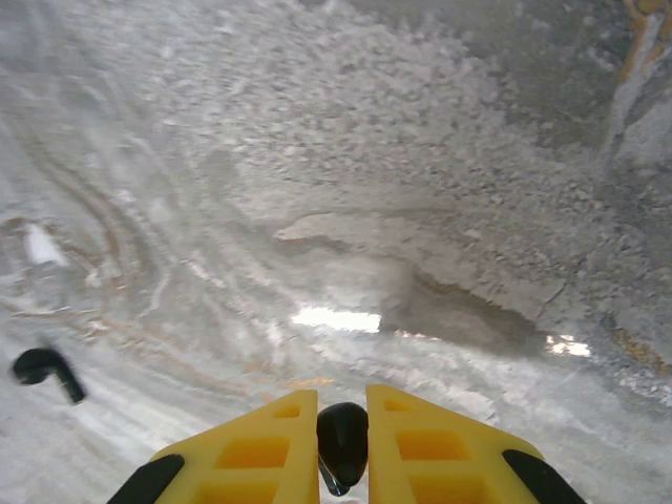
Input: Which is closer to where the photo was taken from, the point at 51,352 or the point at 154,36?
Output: point at 154,36
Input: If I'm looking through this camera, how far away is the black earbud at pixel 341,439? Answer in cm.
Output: 8.8
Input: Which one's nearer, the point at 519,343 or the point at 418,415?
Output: point at 418,415
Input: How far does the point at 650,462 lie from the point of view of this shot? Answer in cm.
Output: 9.5
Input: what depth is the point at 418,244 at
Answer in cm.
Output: 9.9
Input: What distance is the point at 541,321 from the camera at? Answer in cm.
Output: 9.4
